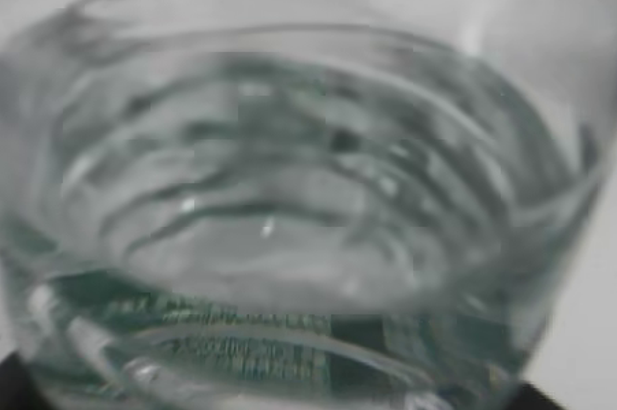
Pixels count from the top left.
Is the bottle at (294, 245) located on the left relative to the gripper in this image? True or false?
false
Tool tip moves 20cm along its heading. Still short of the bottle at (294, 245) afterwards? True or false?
false
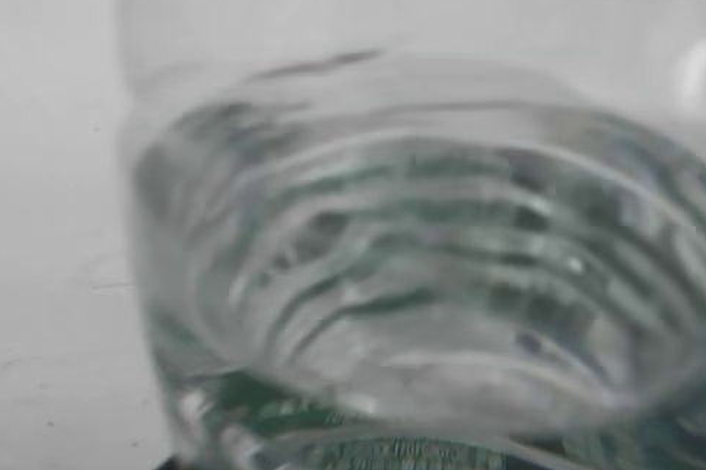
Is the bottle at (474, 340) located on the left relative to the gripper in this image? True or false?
false
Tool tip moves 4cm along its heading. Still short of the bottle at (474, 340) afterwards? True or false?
true
